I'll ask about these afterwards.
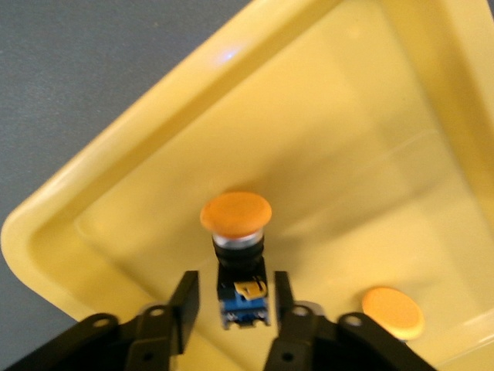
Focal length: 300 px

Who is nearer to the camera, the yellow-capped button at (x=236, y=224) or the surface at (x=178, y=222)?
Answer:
The yellow-capped button at (x=236, y=224)
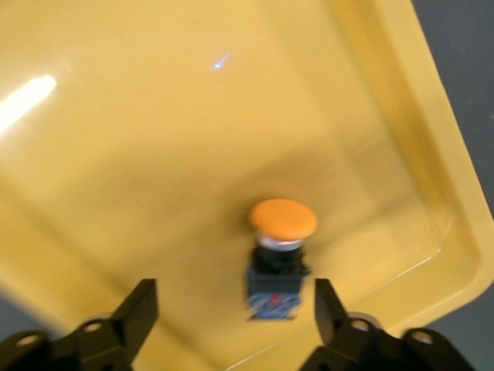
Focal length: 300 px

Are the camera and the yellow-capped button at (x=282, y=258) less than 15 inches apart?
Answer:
Yes
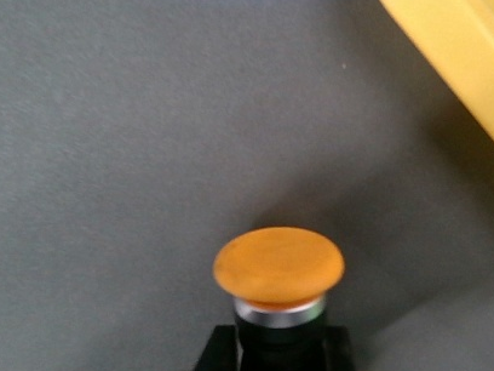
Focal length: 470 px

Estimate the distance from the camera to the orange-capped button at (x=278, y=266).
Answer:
5.3 inches
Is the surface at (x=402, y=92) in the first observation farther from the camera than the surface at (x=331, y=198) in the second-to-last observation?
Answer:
No
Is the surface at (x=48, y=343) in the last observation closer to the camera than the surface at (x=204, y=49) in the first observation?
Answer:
No
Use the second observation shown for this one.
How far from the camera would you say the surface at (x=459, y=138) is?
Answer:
6.5 inches
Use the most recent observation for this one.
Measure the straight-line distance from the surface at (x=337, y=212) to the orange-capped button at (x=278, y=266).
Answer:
1.2 inches
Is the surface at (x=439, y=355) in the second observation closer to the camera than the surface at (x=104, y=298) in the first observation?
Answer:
Yes
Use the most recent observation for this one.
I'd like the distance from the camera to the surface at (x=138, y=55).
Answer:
5.5 inches
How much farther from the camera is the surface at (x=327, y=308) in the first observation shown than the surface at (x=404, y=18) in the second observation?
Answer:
3.4 inches
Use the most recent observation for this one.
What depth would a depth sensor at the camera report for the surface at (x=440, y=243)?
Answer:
6.1 inches
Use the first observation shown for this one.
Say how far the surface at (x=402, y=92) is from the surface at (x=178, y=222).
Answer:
5.9 inches
